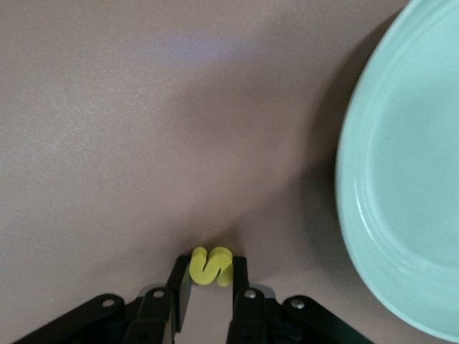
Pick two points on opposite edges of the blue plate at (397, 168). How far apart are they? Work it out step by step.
Actual span: about 13.4 cm
Edges: (397, 18), (397, 315)
Span in the image = 315 - 18 = 297 px
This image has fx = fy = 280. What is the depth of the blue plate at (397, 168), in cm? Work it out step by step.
Depth = focal length * actual span / span in the image = 280 * 13.4 / 297 = 12.6 cm
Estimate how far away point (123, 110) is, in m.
0.134
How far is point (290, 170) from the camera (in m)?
0.143
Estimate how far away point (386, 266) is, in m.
0.142
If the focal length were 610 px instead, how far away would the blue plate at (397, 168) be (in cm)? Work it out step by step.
Depth = focal length * actual span / span in the image = 610 * 13.4 / 297 = 27.5 cm
